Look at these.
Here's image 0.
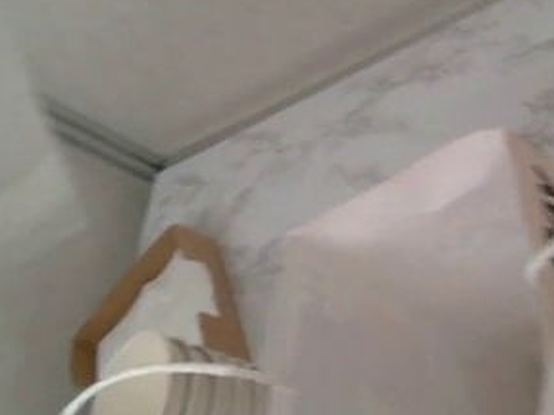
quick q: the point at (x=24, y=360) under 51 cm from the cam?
nope
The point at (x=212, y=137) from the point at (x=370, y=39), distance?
Measured in 3D, the distance from the point at (x=212, y=137) to the point at (x=370, y=39) is 29.8 cm.
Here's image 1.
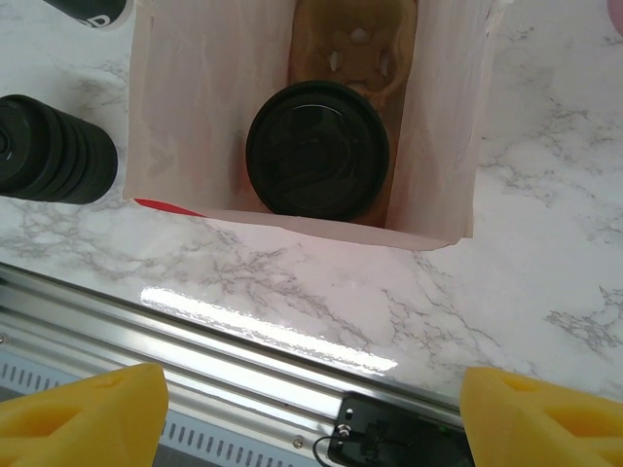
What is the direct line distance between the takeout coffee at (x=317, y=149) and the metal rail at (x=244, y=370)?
The estimated distance from the metal rail at (x=244, y=370) to the takeout coffee at (x=317, y=149) is 26.6 cm.
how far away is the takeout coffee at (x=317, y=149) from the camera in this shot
Along the camera's viewing axis, the takeout coffee at (x=317, y=149) is 22.5 cm out.
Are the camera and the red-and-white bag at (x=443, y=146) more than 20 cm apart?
nope
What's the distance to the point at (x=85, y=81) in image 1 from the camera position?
The point at (x=85, y=81) in image 1 appears at a camera distance of 41.1 cm.
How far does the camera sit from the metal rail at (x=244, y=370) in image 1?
The depth of the metal rail at (x=244, y=370) in image 1 is 39.6 cm.
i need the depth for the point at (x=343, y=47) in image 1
The depth of the point at (x=343, y=47) in image 1 is 37.0 cm.
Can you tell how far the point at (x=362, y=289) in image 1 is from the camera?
The depth at the point at (x=362, y=289) in image 1 is 37.9 cm.
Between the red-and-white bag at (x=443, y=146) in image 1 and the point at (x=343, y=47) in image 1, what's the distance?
The distance separating the red-and-white bag at (x=443, y=146) in image 1 and the point at (x=343, y=47) in image 1 is roughly 25.0 cm.
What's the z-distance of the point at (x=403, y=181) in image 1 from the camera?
From where the picture was taken, the point at (x=403, y=181) in image 1 is about 27.7 cm away.
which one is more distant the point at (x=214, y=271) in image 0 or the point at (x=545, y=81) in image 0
Of the point at (x=214, y=271) in image 0 and the point at (x=545, y=81) in image 0, the camera is farther from the point at (x=214, y=271) in image 0.
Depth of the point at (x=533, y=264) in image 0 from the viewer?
The depth of the point at (x=533, y=264) in image 0 is 22.6 cm.
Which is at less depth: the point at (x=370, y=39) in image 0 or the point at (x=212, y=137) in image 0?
Checking the point at (x=370, y=39) in image 0 against the point at (x=212, y=137) in image 0, the one with less depth is the point at (x=370, y=39) in image 0.
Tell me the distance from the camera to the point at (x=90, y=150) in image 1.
The camera sees the point at (x=90, y=150) in image 1 at a depth of 36.5 cm.
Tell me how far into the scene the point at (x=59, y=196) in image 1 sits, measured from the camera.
The distance between the lens and the point at (x=59, y=196) in image 1 is 36.1 cm.
